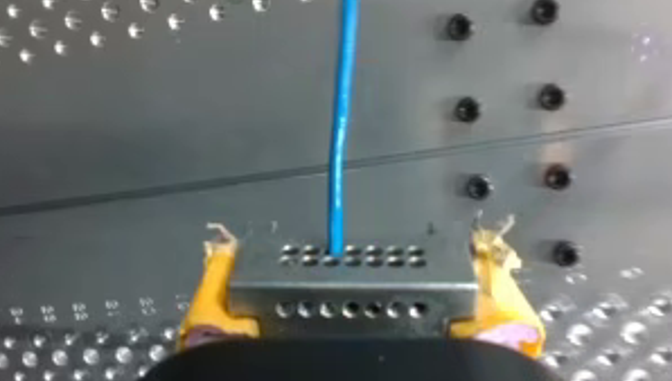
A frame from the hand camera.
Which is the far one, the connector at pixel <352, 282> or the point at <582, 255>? That's the point at <582, 255>.
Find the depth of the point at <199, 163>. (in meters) It's about 0.305 m away.
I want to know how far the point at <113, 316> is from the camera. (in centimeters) It's 33.9 cm away.
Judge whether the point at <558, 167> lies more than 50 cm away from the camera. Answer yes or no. no
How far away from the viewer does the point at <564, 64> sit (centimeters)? About 24.9 cm.
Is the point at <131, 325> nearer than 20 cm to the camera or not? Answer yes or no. no
